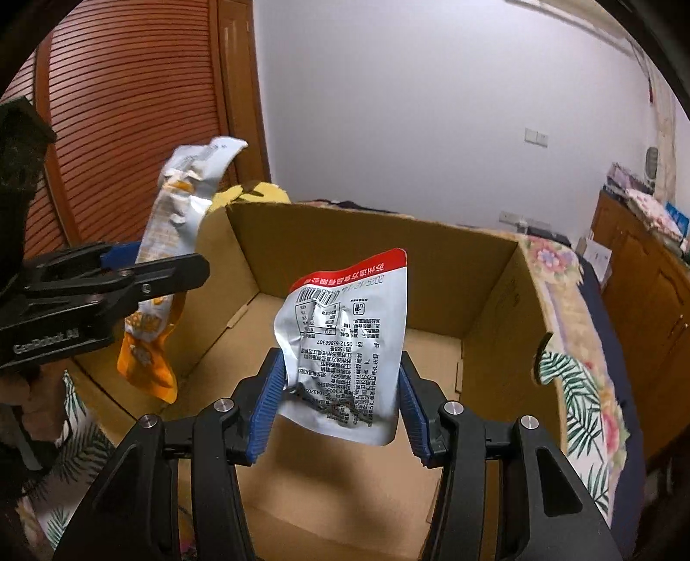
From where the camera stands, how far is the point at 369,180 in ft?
6.007

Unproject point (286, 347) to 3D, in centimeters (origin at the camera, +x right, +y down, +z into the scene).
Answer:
(-2.6, 3.0, 11.7)

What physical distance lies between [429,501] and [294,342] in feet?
0.532

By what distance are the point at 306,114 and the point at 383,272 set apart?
1.967 meters

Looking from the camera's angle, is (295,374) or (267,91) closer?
(295,374)

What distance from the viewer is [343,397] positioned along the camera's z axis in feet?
0.334

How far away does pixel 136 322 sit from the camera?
11.4cm

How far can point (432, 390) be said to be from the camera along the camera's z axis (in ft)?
0.286

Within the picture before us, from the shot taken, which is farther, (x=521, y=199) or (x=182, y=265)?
(x=521, y=199)

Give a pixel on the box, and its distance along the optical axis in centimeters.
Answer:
(302, 241), 27.1 centimeters

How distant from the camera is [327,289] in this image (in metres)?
0.125

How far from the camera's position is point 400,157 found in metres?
1.653

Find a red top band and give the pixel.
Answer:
(372, 267)

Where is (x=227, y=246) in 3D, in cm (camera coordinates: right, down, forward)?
(-13.4, -4.0, 28.4)

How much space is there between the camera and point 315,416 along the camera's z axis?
0.104m

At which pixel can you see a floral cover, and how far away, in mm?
[557,267], 803 mm

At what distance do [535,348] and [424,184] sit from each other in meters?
1.797

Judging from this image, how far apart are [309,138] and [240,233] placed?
1.772 metres

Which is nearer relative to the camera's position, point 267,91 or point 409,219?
point 409,219

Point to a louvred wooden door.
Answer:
(128,107)

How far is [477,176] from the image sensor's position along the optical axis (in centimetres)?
153.9
